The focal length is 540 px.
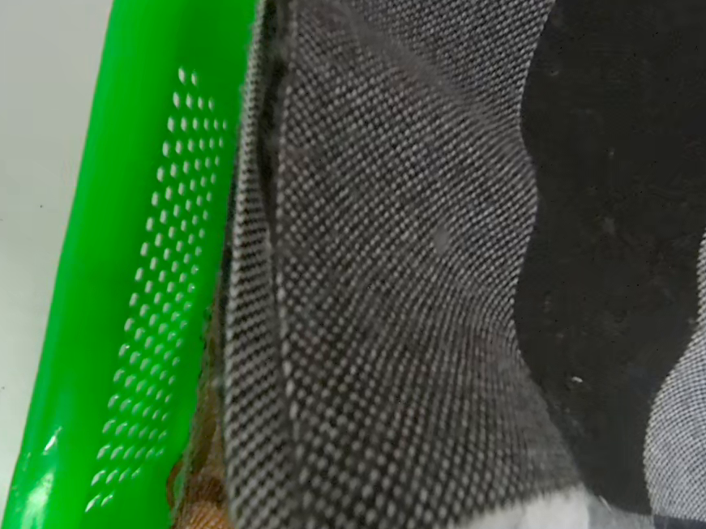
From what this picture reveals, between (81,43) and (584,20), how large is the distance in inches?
7.76

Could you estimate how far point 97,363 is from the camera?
0.150m

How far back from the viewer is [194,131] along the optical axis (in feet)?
0.585

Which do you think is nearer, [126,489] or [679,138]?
[679,138]

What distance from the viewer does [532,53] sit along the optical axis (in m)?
0.139

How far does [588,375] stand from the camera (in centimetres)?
15.4

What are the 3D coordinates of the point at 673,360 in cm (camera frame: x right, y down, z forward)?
(9.9, 2.8, 16.5)

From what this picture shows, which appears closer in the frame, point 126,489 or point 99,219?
point 99,219

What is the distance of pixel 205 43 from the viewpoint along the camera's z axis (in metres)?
0.169

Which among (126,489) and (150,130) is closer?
(150,130)

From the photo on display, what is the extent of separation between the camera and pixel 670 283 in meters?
0.162

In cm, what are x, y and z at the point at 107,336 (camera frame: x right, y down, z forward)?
(-6.8, 1.9, 15.2)

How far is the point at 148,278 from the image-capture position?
0.552 feet

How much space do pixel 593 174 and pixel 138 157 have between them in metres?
0.125

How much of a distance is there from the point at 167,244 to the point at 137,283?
18 mm

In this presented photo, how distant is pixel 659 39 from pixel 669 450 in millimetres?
114

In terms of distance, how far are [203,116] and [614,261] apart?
13.4 centimetres

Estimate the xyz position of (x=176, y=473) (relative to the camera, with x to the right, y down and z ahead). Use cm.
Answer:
(-6.6, 7.3, 20.2)

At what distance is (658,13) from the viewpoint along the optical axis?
14.7 cm

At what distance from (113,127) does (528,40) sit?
0.363 ft

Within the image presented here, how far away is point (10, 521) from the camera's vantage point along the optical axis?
139 mm
